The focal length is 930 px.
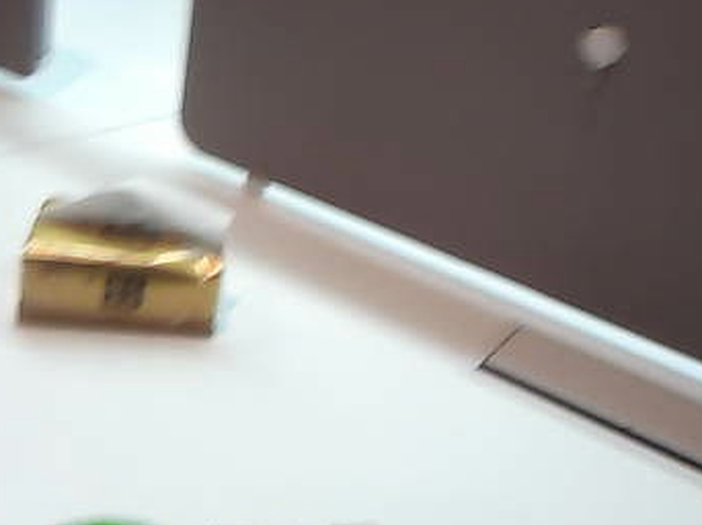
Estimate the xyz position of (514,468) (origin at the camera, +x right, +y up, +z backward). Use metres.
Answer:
(0.108, -0.136, -0.623)

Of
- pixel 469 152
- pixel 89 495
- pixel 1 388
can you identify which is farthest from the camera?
pixel 469 152

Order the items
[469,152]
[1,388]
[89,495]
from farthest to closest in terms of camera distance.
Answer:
[469,152] → [1,388] → [89,495]

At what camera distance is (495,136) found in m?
0.795

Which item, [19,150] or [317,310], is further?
[19,150]

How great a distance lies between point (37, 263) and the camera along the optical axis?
651mm

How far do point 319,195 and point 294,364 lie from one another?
0.263m

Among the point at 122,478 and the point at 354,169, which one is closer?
the point at 122,478

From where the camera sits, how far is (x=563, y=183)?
2.550ft

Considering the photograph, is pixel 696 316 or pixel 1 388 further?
pixel 696 316

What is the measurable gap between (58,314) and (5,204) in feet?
0.685

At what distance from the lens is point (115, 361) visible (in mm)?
650

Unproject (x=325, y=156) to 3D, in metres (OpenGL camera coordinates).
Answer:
(-0.025, 0.101, -0.893)

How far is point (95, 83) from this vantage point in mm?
1190

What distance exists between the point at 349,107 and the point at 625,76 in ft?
0.850

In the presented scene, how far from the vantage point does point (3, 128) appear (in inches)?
39.11

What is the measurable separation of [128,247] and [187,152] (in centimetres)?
37.5

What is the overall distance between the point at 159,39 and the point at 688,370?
973 mm

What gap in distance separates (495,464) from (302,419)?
13.1 centimetres

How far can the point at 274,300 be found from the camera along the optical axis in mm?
769

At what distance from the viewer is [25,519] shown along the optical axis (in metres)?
0.507

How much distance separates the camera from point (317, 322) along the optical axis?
0.747 m

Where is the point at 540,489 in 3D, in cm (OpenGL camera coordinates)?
(12.4, -14.7, -61.1)
